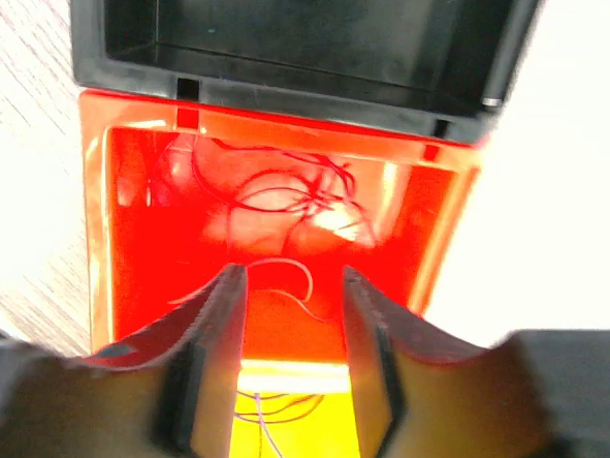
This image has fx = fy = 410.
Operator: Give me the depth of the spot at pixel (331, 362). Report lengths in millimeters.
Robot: 202 mm
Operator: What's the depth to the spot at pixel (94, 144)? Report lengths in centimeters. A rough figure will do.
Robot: 14 cm
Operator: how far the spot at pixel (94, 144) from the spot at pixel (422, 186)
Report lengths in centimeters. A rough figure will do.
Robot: 16 cm
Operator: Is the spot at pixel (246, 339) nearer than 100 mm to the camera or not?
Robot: nope
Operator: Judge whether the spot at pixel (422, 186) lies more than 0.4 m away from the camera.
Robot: nope
